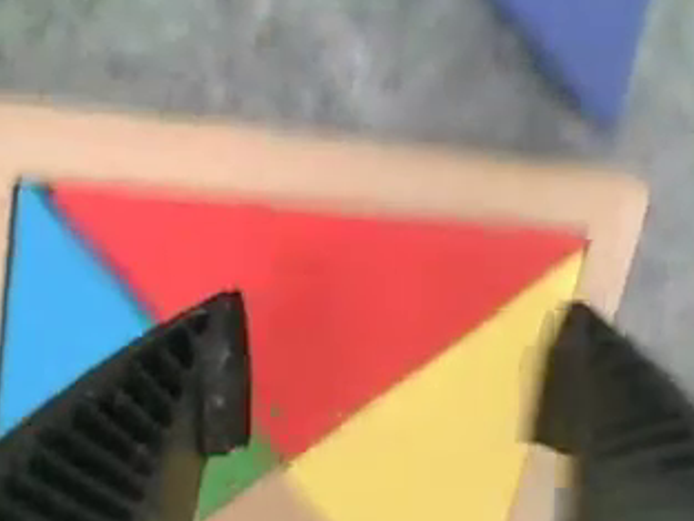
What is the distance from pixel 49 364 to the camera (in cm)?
18.1

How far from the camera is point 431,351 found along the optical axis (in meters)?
0.204

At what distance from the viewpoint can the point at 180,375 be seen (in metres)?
0.116

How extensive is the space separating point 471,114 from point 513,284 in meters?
0.035

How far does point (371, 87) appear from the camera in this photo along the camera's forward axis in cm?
18.3

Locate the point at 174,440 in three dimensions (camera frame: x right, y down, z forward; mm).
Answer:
(-18, 19, 109)

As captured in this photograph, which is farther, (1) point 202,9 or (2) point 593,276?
(2) point 593,276

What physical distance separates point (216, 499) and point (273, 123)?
7.7 cm

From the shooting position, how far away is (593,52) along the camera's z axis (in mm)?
191

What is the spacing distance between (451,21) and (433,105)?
0.016 metres

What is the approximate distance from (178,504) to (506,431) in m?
0.118

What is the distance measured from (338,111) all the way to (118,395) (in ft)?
0.285

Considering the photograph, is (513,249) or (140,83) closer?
(140,83)

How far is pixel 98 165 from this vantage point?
0.169m

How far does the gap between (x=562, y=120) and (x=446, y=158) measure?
2.7cm

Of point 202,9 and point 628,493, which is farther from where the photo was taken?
point 202,9

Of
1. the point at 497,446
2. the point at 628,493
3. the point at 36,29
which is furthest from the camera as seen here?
the point at 497,446

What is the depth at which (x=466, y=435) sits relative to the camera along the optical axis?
0.214 metres

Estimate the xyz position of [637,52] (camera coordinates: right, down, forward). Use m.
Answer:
(0.056, -0.041, 0.196)

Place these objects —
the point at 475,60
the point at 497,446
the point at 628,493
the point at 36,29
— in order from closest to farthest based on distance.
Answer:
the point at 628,493 < the point at 36,29 < the point at 475,60 < the point at 497,446

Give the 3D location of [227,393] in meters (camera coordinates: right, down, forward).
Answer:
(-0.014, 0.016, 0.122)

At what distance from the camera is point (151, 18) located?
167 millimetres

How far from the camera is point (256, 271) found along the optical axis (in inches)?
7.30
